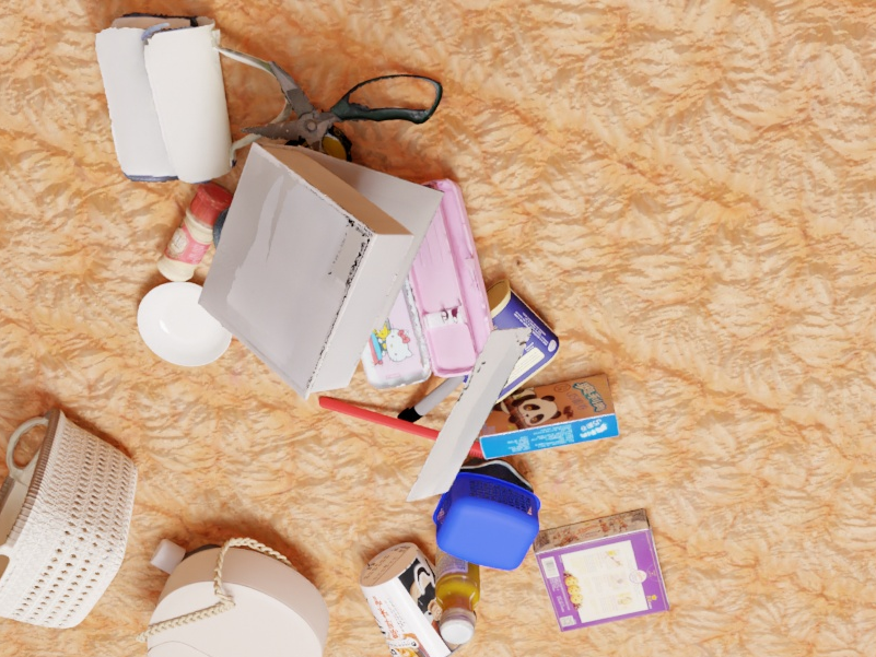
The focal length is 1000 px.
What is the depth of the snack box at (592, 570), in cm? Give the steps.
Opposite edges: (544, 584), (657, 558)
Real span ≈ 14.8 cm
Span in pixels = √((657 - 544)² + (584 - 558)²) = 116 px
Depth = focal length · real span / span in pixels = 1000 · 14.8 / 116 = 127.6 cm
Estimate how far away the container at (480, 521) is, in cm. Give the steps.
Opposite edges: (438, 503), (535, 539)
Real span ≈ 11.9 cm
Span in pixels = √((535 - 438)² + (539 - 503)²) = 103 px
Depth = focal length · real span / span in pixels = 1000 · 11.9 / 103 = 115.5 cm
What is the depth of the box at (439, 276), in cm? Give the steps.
Opposite edges: (455, 183), (381, 388)
Real span ≈ 22.8 cm
Span in pixels = √((455 - 381)² + (388 - 183)²) = 218 px
Depth = focal length · real span / span in pixels = 1000 · 22.8 / 218 = 104.6 cm
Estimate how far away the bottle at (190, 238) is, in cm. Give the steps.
Opposite edges: (220, 186), (169, 281)
Real span ≈ 11.3 cm
Span in pixels = √((220 - 169)² + (281 - 186)²) = 108 px
Depth = focal length · real span / span in pixels = 1000 · 11.3 / 108 = 104.6 cm
